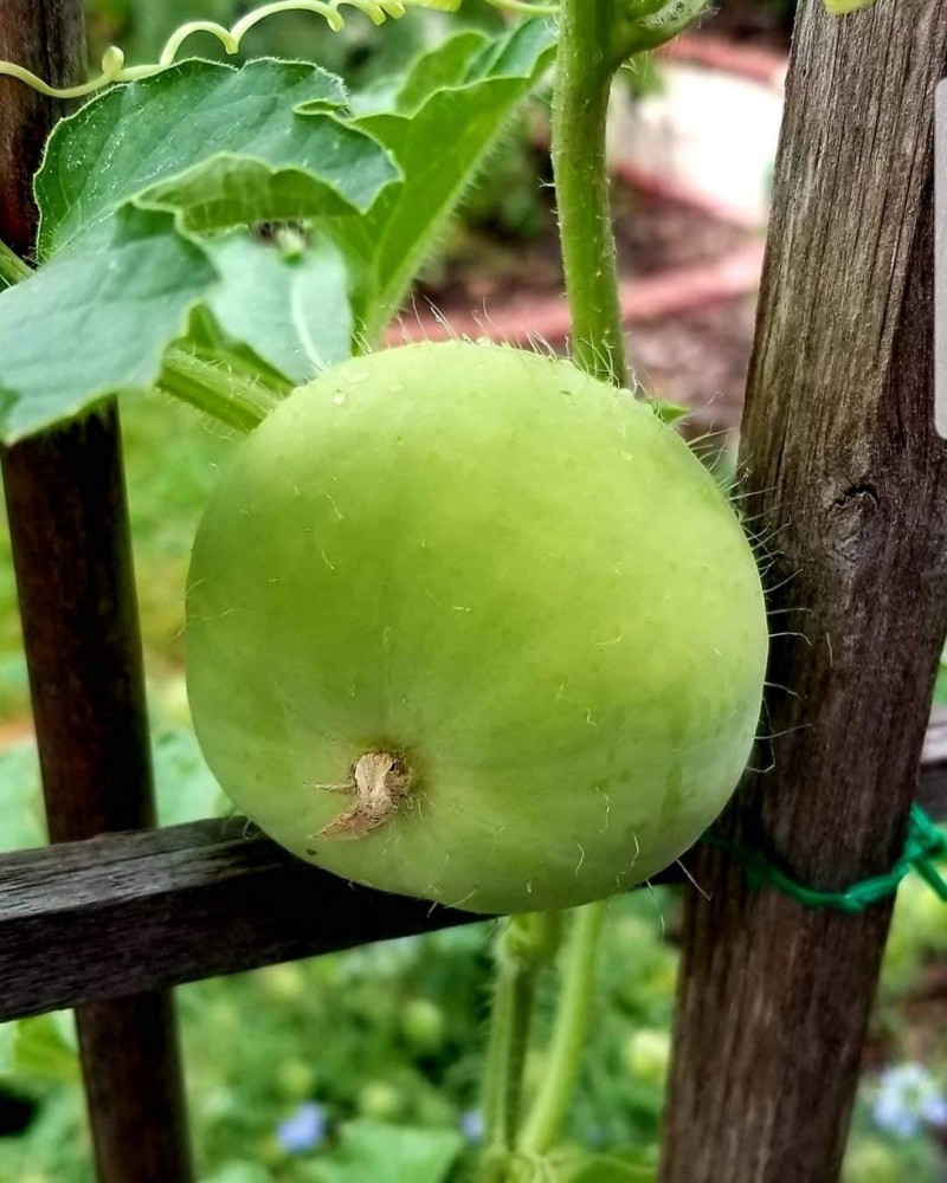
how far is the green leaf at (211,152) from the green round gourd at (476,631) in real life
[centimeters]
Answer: 9.7 centimetres
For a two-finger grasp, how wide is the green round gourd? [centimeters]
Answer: 10.1 centimetres
